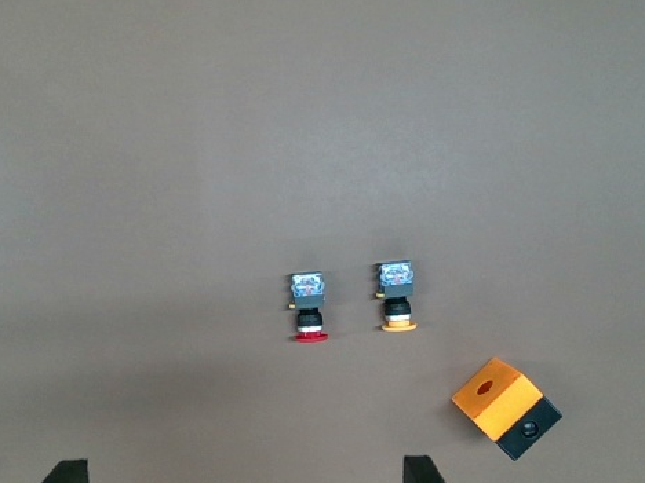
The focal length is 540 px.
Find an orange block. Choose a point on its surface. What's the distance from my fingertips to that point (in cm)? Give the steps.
Where the fingertips would meet: at (246, 467), depth ≈ 16.4 cm
Orange block: at (496, 395), depth ≈ 56.1 cm
Forward = object depth - fingertip depth = 56.1 - 16.4 = 39.7 cm
Right of the fingertips ≈ 23.8 cm
Down from the fingertips ≈ 7.0 cm
Total distance = √(forward² + right² + down²) = √(39.7² + 23.8² + 7.0²) = 46.8 cm
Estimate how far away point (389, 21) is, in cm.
58.3
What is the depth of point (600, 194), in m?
0.607
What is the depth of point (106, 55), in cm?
58.3
